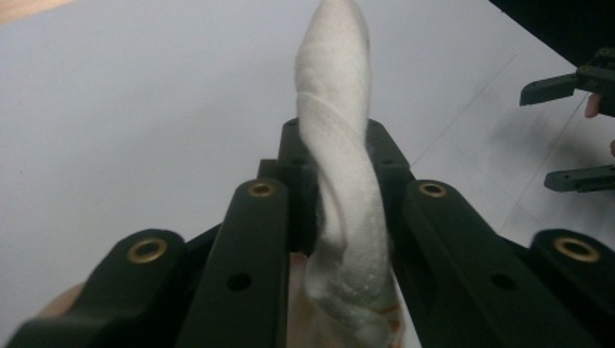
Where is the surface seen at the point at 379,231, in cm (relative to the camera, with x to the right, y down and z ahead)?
(1.9, 1.5, 8.2)

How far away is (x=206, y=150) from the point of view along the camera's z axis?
0.239 m

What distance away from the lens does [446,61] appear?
1.135ft

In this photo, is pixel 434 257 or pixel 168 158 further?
pixel 168 158

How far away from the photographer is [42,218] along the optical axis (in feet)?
0.635

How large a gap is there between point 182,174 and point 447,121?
24.8 cm

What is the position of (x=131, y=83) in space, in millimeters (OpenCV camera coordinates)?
(-139, -72, 247)

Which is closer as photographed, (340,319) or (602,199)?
(340,319)

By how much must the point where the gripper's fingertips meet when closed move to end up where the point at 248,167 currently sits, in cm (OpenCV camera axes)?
(-5.0, 0.0, 13.4)

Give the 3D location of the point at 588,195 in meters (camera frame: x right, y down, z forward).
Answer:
(0.281, 0.021, 0.312)

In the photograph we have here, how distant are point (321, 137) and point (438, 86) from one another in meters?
0.284

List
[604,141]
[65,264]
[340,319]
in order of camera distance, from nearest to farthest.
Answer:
[340,319], [65,264], [604,141]

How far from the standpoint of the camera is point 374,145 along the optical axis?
0.333 ft

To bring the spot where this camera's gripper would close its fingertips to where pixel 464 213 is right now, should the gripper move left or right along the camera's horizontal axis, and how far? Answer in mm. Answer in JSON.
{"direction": "right", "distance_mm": 31}

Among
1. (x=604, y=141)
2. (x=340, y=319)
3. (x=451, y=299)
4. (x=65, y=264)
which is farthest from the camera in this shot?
(x=604, y=141)

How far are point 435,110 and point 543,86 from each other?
0.089m

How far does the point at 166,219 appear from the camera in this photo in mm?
210

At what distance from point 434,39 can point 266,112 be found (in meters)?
0.225

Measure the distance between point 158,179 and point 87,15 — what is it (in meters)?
0.167

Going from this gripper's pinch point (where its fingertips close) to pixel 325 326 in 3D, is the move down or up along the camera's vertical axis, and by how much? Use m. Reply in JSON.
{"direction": "down", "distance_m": 0.047}

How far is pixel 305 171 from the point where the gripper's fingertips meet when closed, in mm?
21

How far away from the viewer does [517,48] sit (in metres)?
0.388

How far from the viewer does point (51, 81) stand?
0.760 feet

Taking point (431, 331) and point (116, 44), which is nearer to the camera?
point (431, 331)

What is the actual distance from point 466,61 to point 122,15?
35.1 centimetres

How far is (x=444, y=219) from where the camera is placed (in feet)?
0.227

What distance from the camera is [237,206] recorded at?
0.074m
